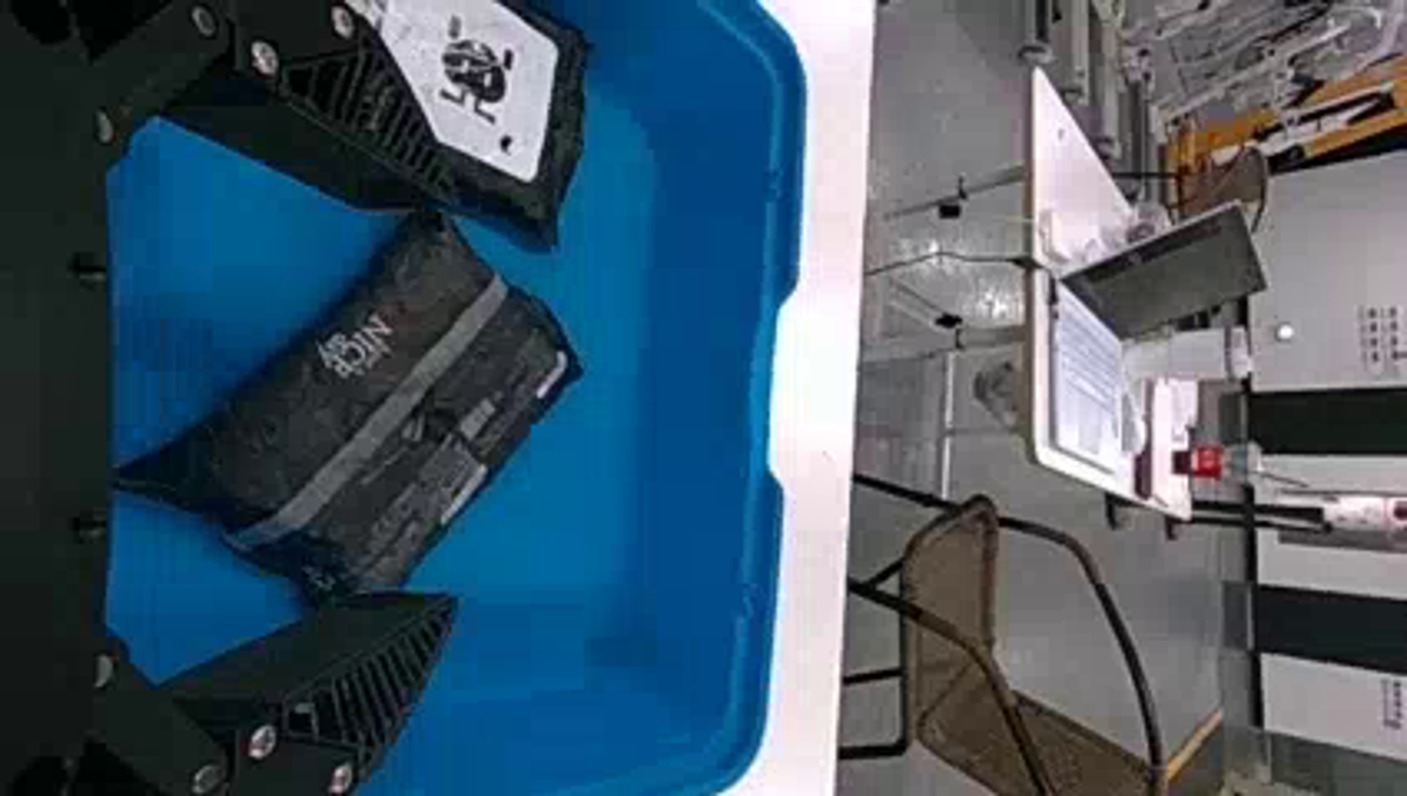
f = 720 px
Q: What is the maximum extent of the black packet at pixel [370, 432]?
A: about 11.8 centimeters
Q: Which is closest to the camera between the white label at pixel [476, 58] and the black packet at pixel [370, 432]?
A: the black packet
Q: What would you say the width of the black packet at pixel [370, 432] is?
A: about 7.3 centimeters
